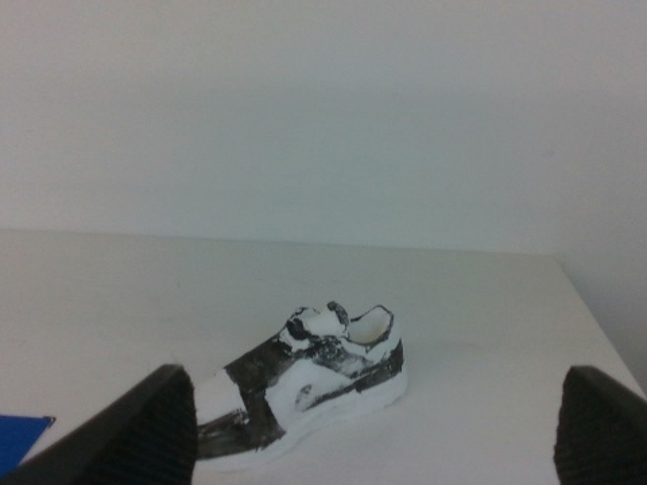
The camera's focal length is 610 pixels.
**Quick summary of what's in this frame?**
A black and white shoe sits on a pale surface in front of a plain light wall, with dark gripper fingers at the lower edges and a bit of something blue at the left.

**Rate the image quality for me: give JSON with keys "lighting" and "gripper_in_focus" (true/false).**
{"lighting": "dim, soft", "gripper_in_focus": false}

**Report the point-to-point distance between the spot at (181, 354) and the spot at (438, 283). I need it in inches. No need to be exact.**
10

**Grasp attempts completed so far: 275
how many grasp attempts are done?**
275 grasp attempts are done so far.

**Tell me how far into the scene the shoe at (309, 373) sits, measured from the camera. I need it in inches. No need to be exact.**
14

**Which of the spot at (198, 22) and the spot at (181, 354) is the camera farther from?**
spot at (198, 22)

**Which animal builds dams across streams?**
The beaver

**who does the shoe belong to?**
Can't tell who owns it from a photo.

